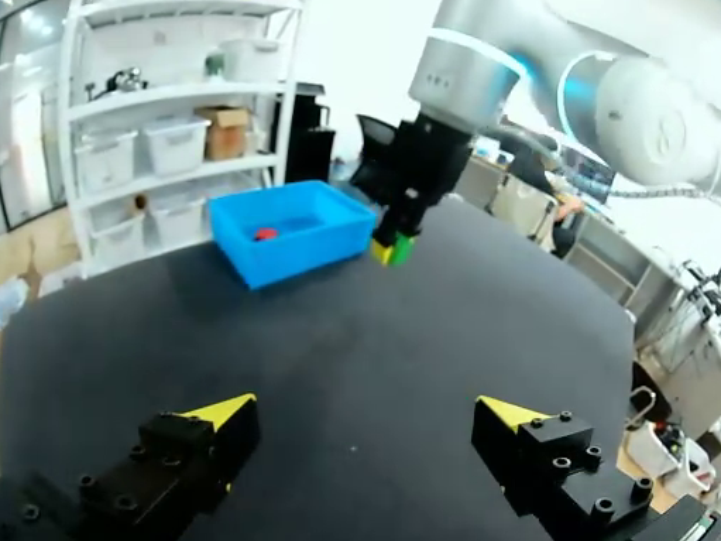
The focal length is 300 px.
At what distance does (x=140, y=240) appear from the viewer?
117.7 centimetres

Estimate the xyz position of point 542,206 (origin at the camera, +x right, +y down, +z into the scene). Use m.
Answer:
(1.168, -0.429, 1.638)

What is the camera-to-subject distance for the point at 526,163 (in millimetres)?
1711

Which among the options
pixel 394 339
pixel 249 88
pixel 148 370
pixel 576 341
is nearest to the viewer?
pixel 148 370

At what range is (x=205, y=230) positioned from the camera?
56.83 inches

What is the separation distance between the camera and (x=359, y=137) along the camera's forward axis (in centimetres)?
233.8

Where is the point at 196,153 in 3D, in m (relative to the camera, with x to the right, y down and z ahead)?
(-0.745, -0.546, 1.141)

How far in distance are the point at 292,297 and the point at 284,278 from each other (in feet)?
0.14

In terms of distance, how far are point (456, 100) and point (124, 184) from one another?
4.496 feet

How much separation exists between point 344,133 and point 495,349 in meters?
2.23

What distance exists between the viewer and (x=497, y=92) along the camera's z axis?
20.2 cm

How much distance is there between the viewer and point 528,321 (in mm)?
449

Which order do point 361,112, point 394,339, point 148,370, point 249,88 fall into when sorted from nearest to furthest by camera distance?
point 148,370 → point 394,339 → point 249,88 → point 361,112

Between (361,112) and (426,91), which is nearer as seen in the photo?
(426,91)

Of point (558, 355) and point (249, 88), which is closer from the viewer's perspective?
point (558, 355)

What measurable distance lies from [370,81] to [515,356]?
93.44 inches

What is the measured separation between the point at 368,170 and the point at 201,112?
109.1 cm

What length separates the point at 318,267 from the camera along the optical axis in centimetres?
45.5

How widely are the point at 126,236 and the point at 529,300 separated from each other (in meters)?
1.59

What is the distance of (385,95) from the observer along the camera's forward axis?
2241 mm

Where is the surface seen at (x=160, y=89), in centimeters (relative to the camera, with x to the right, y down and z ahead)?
(-85.9, -79.6, 89.0)

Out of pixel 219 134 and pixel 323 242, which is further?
pixel 219 134

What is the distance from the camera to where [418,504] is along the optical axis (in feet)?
0.64
